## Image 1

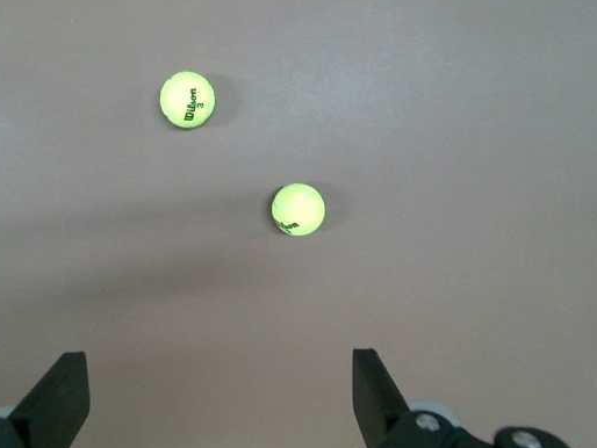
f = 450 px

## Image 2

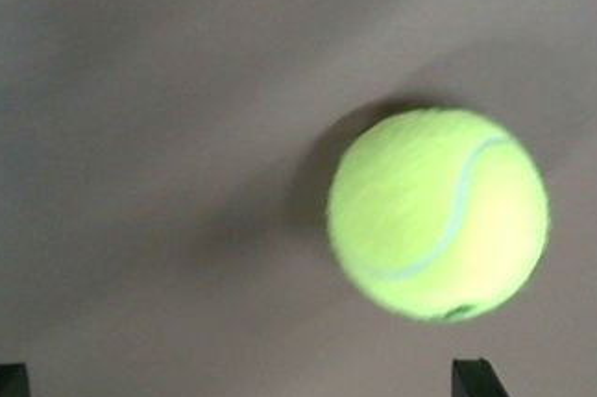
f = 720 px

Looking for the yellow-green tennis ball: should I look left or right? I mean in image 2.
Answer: right
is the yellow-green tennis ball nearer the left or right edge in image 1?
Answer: left
